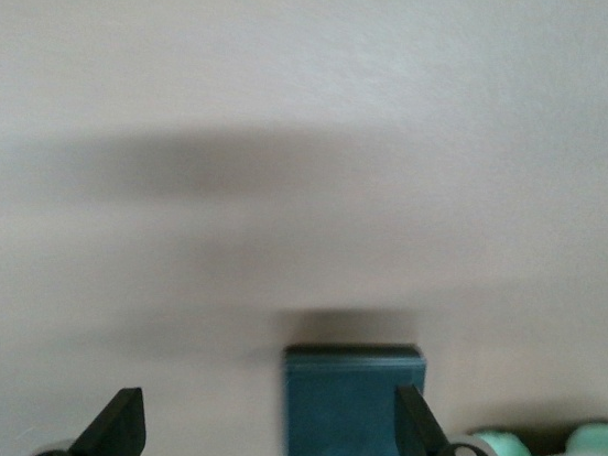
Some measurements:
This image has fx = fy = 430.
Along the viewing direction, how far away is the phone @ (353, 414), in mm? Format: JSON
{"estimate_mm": 221}

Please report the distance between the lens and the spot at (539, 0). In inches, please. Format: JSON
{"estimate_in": 7.2}

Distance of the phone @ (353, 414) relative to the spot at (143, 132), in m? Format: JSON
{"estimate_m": 0.175}

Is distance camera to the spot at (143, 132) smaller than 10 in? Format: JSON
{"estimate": true}

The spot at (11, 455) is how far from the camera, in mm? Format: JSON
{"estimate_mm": 241}

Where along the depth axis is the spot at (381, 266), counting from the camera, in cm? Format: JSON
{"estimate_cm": 21.3}

